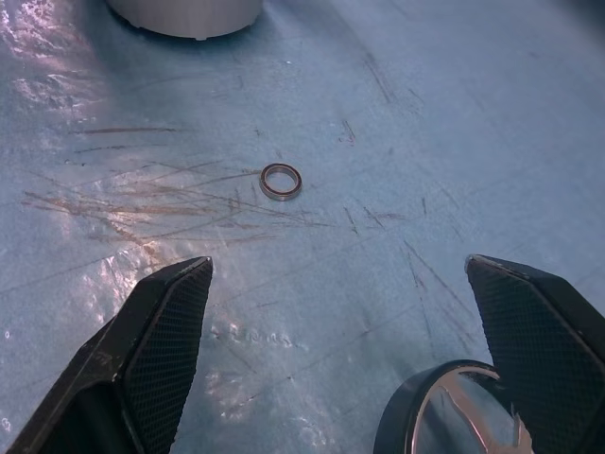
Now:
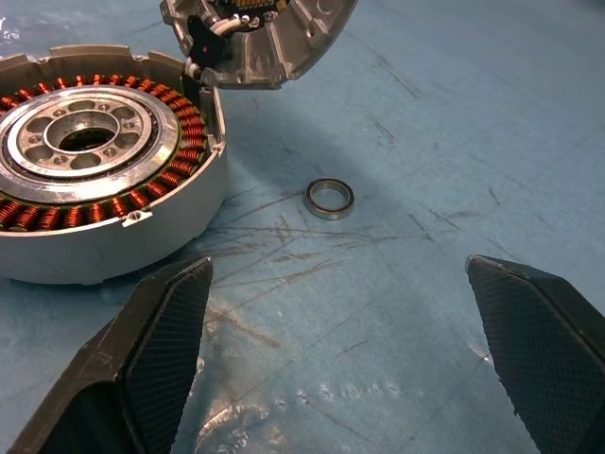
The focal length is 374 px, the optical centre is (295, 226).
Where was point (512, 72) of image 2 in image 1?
[488, 92]
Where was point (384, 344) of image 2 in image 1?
[289, 307]
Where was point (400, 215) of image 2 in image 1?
[337, 207]
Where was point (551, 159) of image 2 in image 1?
[489, 181]
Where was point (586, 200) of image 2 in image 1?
[503, 224]
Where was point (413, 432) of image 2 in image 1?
[291, 373]
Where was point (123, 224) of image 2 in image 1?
moved
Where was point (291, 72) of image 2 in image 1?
moved
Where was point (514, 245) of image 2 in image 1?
[425, 250]
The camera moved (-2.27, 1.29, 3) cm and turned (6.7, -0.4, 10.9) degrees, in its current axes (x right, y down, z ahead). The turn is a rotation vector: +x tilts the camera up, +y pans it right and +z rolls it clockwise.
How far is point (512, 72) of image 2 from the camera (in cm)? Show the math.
In image 1: (488, 92)
Lens distortion: small
With the camera's turn undone = (488, 92) rotated by (-6.7, 0.4, -10.9) degrees = (460, 106)
Disparity in x = 460 - 512 = -52 px
Pixels from centre = 460 - 295 = 165 px
Depth = (focal length * move right - pixels from centre * move ahead) / disparity = (374 * (-2.27) - 165 * 3) / (-52) = (-848.98 - 495) / (-52) = -1343.98 / (-52) = 25.8 cm
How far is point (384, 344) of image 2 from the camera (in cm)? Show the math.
In image 1: (289, 307)
Lens distortion: small
With the camera's turn undone = (289, 307) rotated by (-6.7, 0.4, -10.9) degrees = (312, 353)
Disparity in x = 312 - 384 = -72 px
Pixels from centre = 312 - 295 = 17 px
Depth = (focal length * move right - pixels from centre * move ahead) / disparity = (374 * (-2.27) - 17 * 3) / (-72) = (-848.98 - 51) / (-72) = -899.98 / (-72) = 12.5 cm
